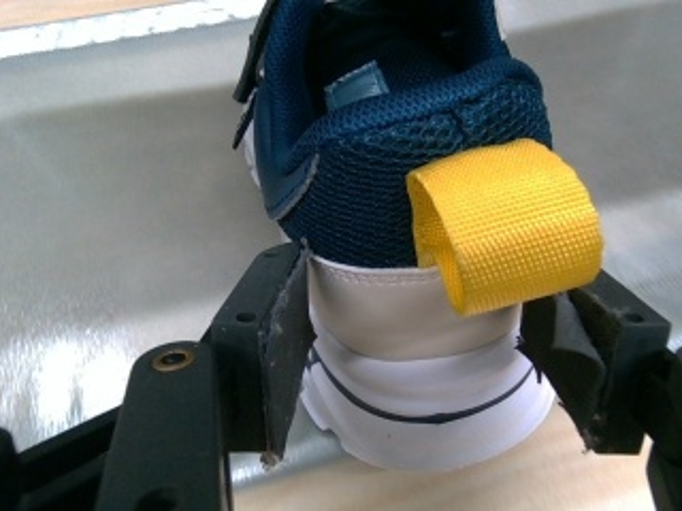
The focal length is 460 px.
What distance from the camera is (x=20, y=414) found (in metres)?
0.160

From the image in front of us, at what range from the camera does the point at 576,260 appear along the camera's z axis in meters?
0.072

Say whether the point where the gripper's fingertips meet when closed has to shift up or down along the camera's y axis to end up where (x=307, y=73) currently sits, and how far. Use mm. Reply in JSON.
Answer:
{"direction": "up", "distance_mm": 46}

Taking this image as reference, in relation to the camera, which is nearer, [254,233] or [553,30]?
[254,233]

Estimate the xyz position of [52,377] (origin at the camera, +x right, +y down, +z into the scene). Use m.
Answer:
(-0.098, 0.042, 0.166)

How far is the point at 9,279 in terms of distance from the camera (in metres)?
0.190

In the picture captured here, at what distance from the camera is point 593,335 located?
0.076 metres

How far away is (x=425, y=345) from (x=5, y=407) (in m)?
0.146

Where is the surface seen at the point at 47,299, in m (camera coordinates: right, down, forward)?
(-0.110, 0.016, 0.183)

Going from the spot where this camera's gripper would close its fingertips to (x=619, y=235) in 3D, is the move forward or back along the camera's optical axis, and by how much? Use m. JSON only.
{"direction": "forward", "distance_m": 0.064}

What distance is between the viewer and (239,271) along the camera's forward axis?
183 millimetres

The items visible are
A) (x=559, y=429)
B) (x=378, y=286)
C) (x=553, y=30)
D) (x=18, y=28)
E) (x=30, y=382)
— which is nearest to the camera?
(x=378, y=286)

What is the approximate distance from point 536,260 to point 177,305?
14.0cm

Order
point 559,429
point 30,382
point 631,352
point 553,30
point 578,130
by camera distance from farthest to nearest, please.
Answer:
point 553,30, point 578,130, point 30,382, point 559,429, point 631,352

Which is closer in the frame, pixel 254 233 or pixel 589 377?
pixel 589 377

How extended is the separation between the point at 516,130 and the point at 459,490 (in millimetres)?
110

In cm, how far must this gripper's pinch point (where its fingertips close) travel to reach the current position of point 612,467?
9.1

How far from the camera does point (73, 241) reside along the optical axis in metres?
0.197

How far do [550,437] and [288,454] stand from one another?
8.4 centimetres

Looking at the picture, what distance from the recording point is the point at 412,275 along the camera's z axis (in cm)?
9.0

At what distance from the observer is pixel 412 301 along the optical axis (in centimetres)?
9.3

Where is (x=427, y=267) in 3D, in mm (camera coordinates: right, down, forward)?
(17, 2, 89)

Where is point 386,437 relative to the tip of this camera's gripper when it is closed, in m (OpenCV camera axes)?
(-0.008, 0.038, 0.002)

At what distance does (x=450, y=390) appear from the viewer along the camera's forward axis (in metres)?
0.104

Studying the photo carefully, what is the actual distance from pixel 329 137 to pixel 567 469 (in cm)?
12.6

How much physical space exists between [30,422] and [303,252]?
12.3 cm

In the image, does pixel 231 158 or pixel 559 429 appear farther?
pixel 231 158
